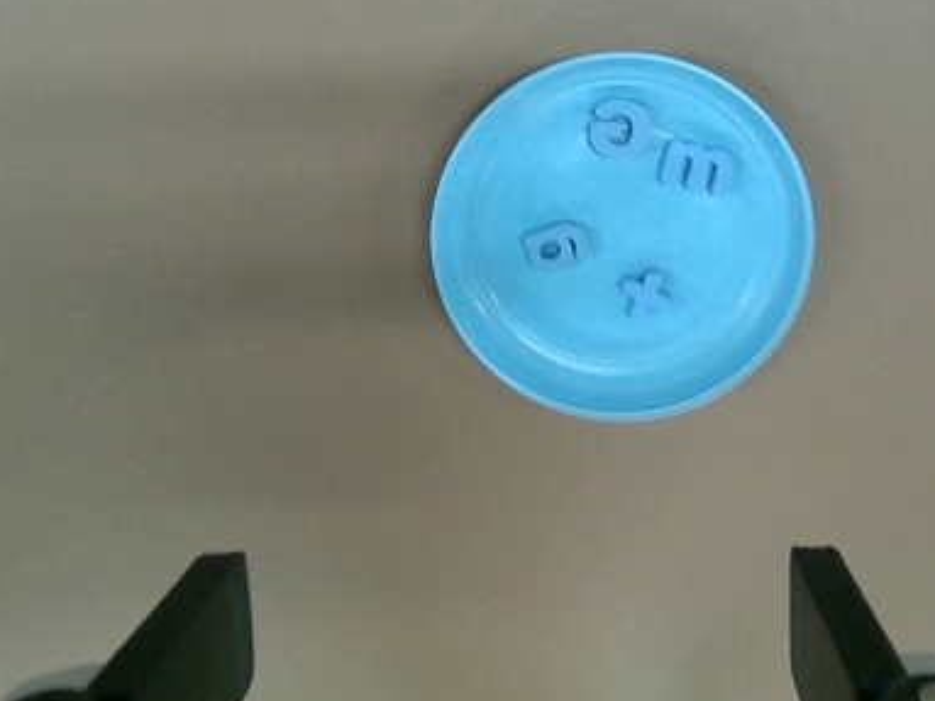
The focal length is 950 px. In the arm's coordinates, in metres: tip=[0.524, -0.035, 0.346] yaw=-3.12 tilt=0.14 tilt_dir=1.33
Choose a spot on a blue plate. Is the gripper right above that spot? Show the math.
Blue plate: pixel (621, 225)
Spot straight below the gripper: (579, 169)
Gap right in the picture: about 0.022 m
Gap up in the picture: about -0.031 m
Picture right, in the arm's axes = (cos(yaw), sin(yaw)) = (cos(-3.12), sin(-3.12)) = (-1.000, -0.022)
Picture up, in the arm's axes = (-sin(yaw), cos(yaw)) = (0.022, -1.000)
Move = gap right * picture right + gap up * picture up = 0.022 * (-1.000, -0.022) + (-0.031) * (0.022, -1.000) = (-0.023, 0.031) m
Goal = tip + move = (0.524, -0.035) + (-0.023, 0.031) = (0.501, -0.004) m
Distance to move = sqrt((-0.023)^2 + 0.031^2) = 0.039 m
Lined up (within 0.02 m)? 0.039 >= 0.02, so no
